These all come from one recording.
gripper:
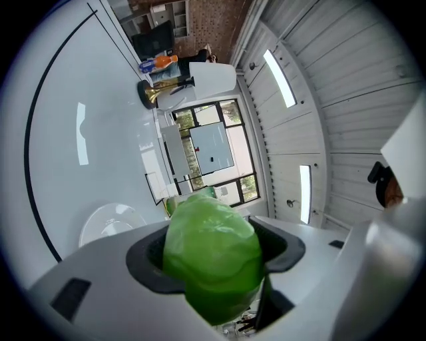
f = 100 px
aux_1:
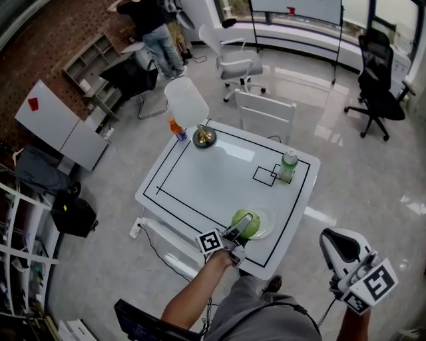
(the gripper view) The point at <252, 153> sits 10.0 ft from the camera.
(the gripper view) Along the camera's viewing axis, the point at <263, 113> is 8.0 ft out.
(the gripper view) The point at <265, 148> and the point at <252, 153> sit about 1.4 ft from each other.
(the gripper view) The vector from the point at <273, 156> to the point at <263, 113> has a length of 4.1 ft.
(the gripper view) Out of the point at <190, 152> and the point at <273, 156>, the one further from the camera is the point at <190, 152>.
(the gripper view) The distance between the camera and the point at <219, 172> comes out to 10.3 ft.
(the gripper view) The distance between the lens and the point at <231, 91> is 8.7 ft.
